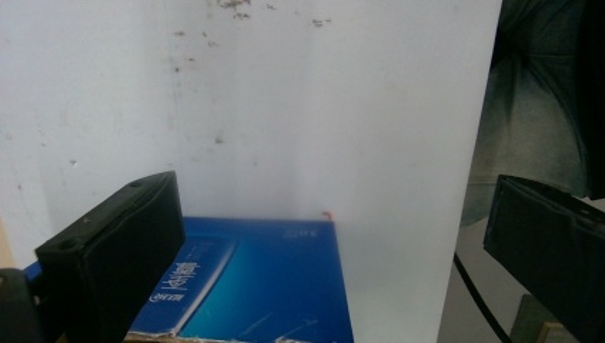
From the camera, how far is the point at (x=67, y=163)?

Approximately 0.317 m

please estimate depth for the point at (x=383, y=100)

Approximately 0.296 m

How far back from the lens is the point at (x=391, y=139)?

Approximately 0.307 m

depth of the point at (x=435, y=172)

Approximately 0.317 m

